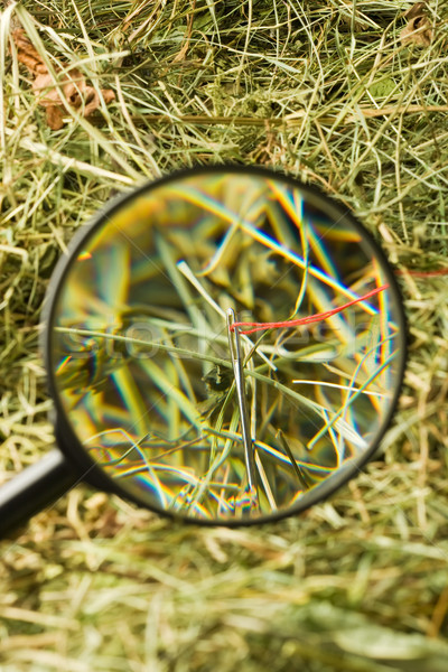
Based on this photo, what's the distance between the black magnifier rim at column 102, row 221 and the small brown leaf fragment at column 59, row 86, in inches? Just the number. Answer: 4.3
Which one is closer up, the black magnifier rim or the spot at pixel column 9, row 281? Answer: black magnifier rim
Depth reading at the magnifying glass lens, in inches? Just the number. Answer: 12.3
